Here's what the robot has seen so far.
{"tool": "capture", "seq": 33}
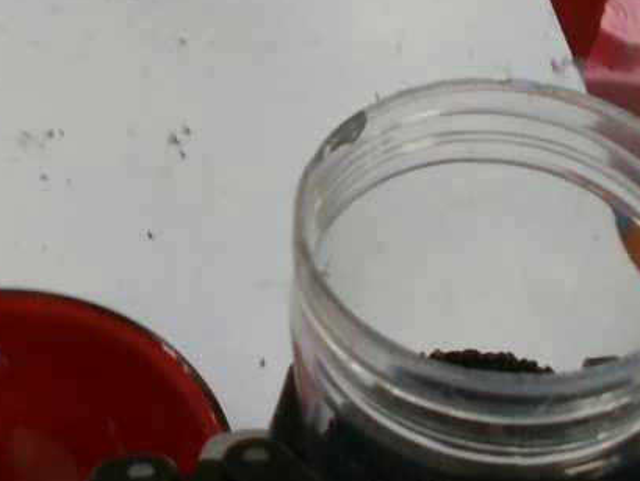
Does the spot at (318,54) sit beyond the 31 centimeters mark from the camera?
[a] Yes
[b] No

a

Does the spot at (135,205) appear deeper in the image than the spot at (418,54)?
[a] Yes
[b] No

b

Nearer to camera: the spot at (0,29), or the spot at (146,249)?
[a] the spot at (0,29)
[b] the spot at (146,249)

b

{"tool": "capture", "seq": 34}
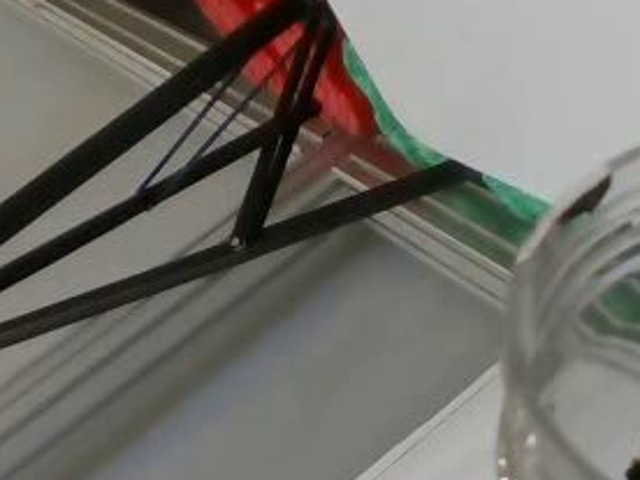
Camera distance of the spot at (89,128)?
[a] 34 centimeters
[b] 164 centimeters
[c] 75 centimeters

b

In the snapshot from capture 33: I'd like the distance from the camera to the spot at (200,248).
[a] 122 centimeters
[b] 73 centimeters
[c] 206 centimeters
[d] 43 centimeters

d

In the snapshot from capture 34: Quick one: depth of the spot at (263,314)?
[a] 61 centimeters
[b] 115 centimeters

b

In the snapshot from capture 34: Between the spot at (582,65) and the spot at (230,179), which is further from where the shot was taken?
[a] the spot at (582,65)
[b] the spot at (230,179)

b

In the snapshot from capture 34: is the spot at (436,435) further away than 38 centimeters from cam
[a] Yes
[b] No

a

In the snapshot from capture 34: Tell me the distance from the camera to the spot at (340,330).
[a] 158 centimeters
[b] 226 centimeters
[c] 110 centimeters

c

